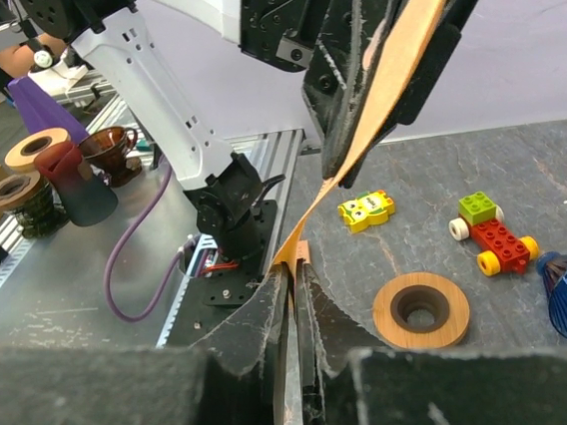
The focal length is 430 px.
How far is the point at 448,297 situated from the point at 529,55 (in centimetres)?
45.8

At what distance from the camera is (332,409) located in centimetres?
4.2

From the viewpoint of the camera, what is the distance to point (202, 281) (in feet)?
1.953

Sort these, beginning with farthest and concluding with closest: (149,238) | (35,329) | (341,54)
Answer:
(149,238), (35,329), (341,54)

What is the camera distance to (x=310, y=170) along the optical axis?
0.731m

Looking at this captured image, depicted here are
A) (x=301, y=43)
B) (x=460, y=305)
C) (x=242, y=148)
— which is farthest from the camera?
(x=242, y=148)

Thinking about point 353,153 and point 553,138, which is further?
point 553,138

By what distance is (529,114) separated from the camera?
2.353ft

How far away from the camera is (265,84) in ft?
2.591

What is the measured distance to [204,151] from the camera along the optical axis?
0.489 metres

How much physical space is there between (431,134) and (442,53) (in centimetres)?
57.3

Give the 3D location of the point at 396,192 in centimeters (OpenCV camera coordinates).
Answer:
(16.8, -3.0, 63.4)

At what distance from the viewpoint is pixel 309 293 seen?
0.109 m

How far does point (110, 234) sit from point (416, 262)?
0.508m

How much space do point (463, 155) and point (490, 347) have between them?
32.9cm

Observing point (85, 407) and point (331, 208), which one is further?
point (331, 208)

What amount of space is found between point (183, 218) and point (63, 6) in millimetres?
385

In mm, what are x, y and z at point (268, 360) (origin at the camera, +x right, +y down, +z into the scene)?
(-2, 23, 66)

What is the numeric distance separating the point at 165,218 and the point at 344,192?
305mm

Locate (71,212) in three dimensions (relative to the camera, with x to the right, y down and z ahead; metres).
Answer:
(-0.373, -0.001, 0.770)

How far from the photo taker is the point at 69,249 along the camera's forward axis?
0.740 m

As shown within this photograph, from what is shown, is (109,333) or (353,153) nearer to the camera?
(353,153)

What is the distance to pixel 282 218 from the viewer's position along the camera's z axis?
0.655 meters
